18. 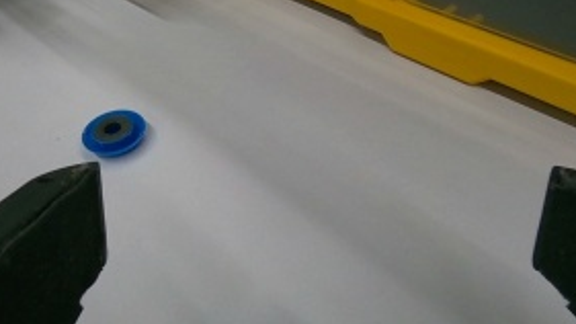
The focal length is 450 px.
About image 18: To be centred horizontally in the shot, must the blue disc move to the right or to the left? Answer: right
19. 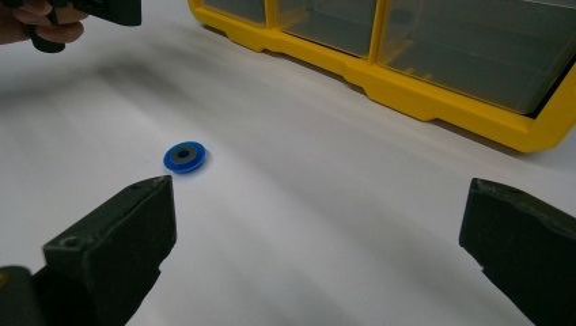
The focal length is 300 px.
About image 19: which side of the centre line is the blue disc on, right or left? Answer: left
